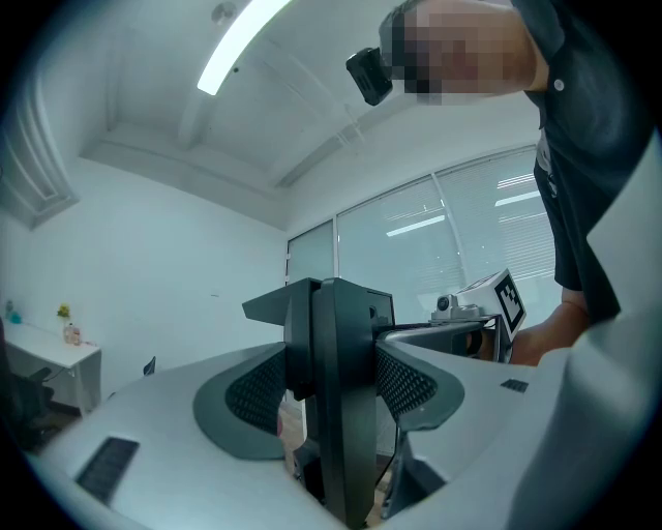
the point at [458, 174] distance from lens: 0.99 m
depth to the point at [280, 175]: 2.37 m
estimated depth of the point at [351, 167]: 1.84 m
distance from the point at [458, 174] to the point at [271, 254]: 2.36 m
